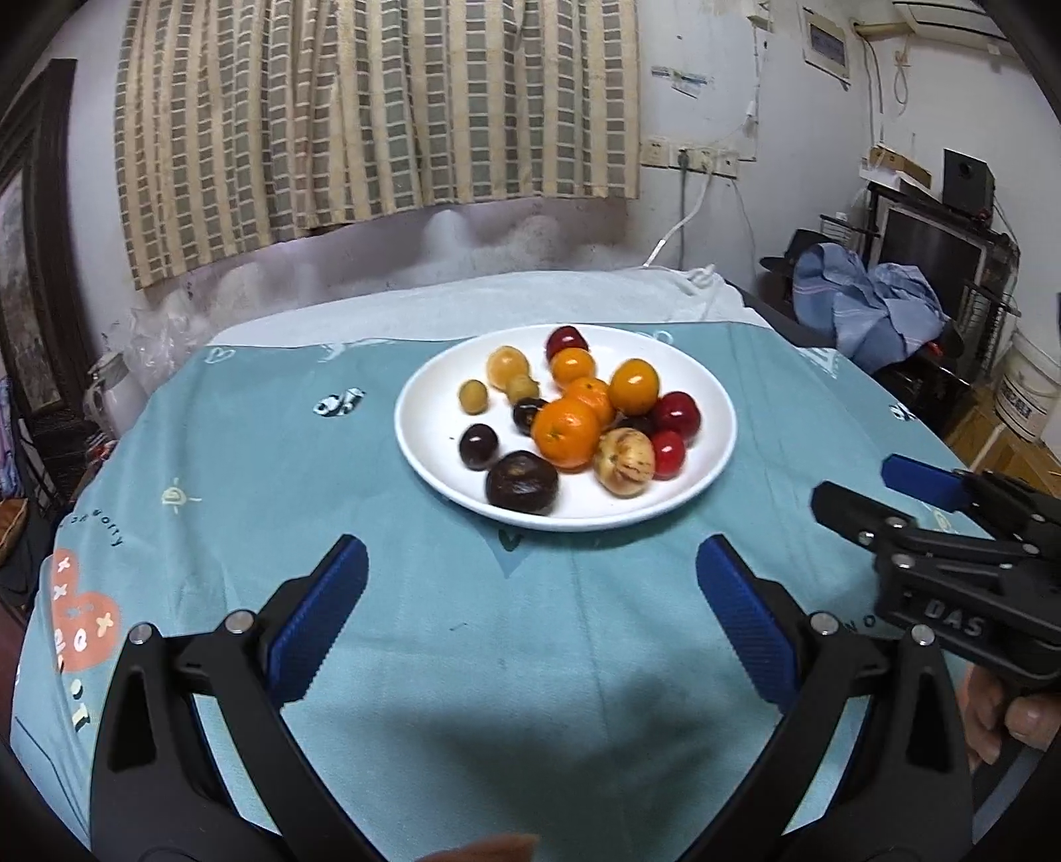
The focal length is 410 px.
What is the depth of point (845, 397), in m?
0.339
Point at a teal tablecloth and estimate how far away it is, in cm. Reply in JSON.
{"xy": [332, 504], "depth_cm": 25.7}
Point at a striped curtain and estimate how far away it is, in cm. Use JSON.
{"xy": [372, 120], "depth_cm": 66.3}
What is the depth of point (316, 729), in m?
0.135
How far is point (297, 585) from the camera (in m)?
0.076
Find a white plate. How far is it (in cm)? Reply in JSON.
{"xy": [703, 478], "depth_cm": 22.8}
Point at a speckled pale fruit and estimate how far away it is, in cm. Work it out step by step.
Position in the image: (624, 463)
Opposite edges: (624, 428), (624, 498)
Apparent size = 498 − 428 = 70 px
Physical size ≈ 4.4 cm
Depth = focal length × physical size ÷ apparent size = 410 × 4.4 ÷ 70 = 25.8 cm
